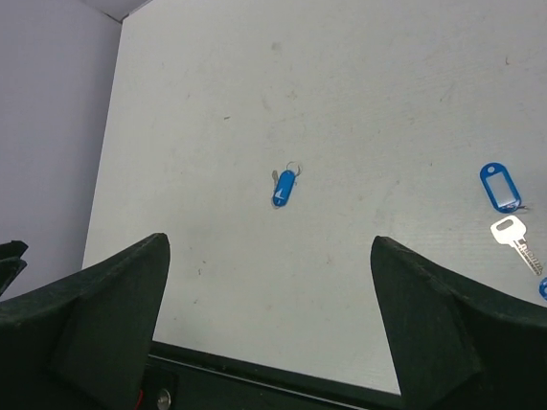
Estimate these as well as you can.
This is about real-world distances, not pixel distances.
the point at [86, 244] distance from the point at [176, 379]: 38.1 cm.
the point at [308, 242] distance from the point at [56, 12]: 80.3 cm.
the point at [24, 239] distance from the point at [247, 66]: 55.8 cm.
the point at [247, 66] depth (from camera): 58.0 cm.
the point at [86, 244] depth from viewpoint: 77.0 cm.
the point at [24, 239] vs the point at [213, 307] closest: The point at [213, 307].
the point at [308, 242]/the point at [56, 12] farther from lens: The point at [56, 12].
